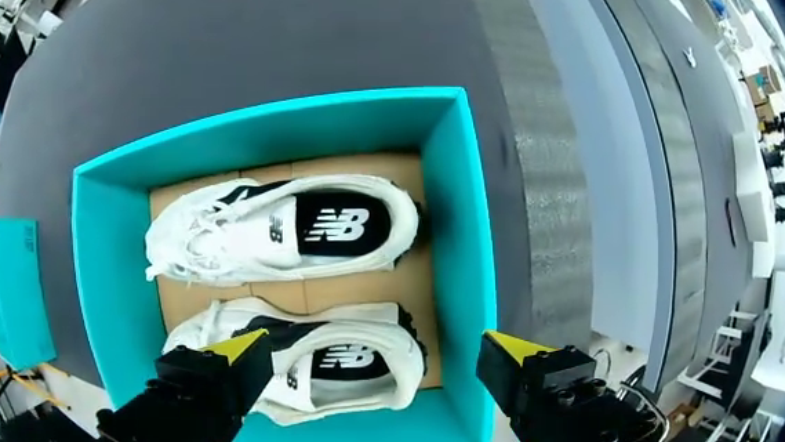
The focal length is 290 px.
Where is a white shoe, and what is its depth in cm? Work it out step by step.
Pixel: (233, 232)
Edges: (277, 182), (285, 279)
Size in the image = sqrt((285 - 277)^2 + (279 - 182)^2) = 97 px
Real size ≈ 7.6 cm
Distance from the camera = focal length * real size / size in the image = 290 * 7.6 / 97 = 22.7 cm
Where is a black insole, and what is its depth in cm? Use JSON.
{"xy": [341, 224], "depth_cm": 26.5}
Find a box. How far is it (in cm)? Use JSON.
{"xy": [444, 428], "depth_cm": 22.7}
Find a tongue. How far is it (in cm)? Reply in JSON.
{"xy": [261, 235], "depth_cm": 21.6}
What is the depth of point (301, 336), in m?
0.229
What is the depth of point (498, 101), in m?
0.335
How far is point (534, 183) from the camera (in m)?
0.338
